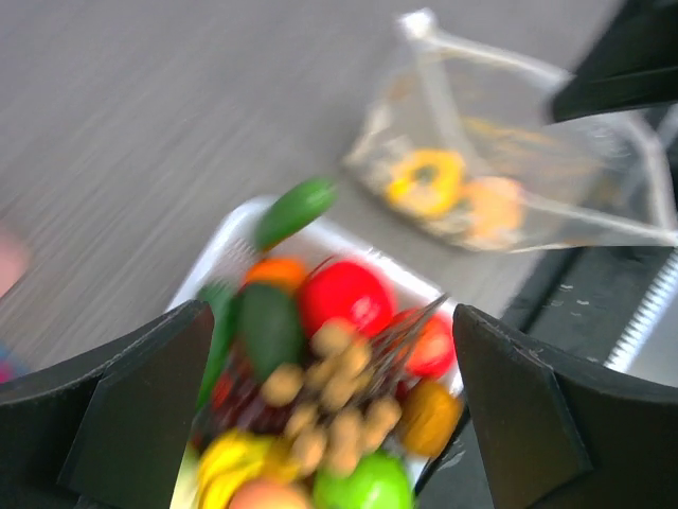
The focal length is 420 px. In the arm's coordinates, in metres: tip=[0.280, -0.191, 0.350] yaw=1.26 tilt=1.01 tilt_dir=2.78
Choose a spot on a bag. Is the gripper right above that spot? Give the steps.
Bag: pixel (429, 164)
Spot straight below the gripper: (313, 310)
Offset right in the picture ≈ 0.111 m
Offset up in the picture ≈ 0.138 m
Picture right, in the arm's axes = (cos(yaw), sin(yaw)) = (cos(1.26), sin(1.26)) = (0.306, 0.952)
Picture up, in the arm's axes = (-sin(yaw), cos(yaw)) = (-0.952, 0.306)
Move = offset right × picture right + offset up × picture up = 0.111 × (0.306, 0.952) + 0.138 × (-0.952, 0.306) = (-0.097, 0.148) m
Target = tip + move = (0.280, -0.191) + (-0.097, 0.148) = (0.183, -0.043) m
Distance to move = √((-0.097)² + 0.148²) = 0.177 m
Lined up (within 0.02 m)? 0.177 ≥ 0.02, so no
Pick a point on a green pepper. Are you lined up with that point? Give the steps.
Green pepper: pixel (311, 196)
Spot straight below the gripper: (313, 310)
Offset right in the picture ≈ -0.003 m
Offset up in the picture ≈ 0.086 m
Picture right, in the arm's axes = (cos(yaw), sin(yaw)) = (cos(1.26), sin(1.26)) = (0.306, 0.952)
Picture up, in the arm's axes = (-sin(yaw), cos(yaw)) = (-0.952, 0.306)
Move = offset right × picture right + offset up × picture up = -0.003 × (0.306, 0.952) + 0.086 × (-0.952, 0.306) = (-0.083, 0.023) m
Target = tip + move = (0.280, -0.191) + (-0.083, 0.023) = (0.197, -0.168) m
Distance to move = √((-0.083)² + 0.023²) = 0.086 m
Lined up (within 0.02 m)? 0.086 ≥ 0.02, so no
